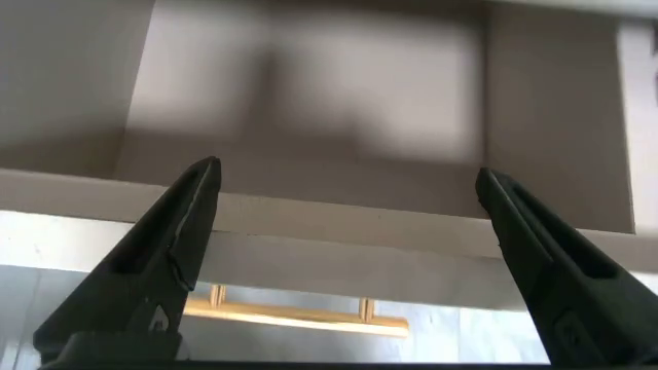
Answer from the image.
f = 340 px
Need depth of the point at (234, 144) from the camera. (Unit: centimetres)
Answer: 34.0 centimeters
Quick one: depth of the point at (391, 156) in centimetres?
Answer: 33.8 centimeters
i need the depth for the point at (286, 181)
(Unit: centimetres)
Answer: 33.0 centimeters
